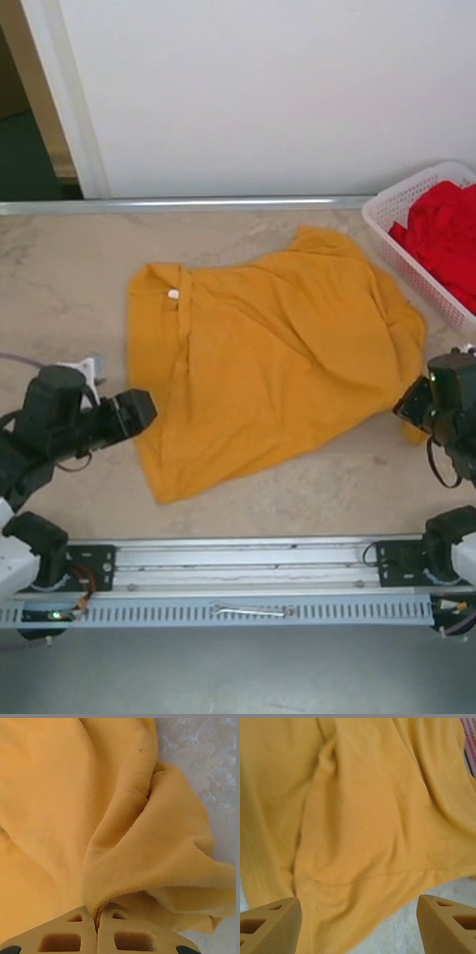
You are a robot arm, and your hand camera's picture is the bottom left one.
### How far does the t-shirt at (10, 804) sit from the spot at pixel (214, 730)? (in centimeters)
Just about 23.2 cm.

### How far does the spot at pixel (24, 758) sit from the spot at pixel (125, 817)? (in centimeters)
Just about 18.7 cm.

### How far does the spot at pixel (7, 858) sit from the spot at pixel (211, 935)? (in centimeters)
Just about 22.5 cm.

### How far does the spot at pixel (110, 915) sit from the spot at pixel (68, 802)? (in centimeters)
Just about 18.0 cm.

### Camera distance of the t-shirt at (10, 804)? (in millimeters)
I'd estimate 287 mm.

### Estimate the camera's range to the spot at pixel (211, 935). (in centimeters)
Roughly 20.9 cm from the viewpoint.

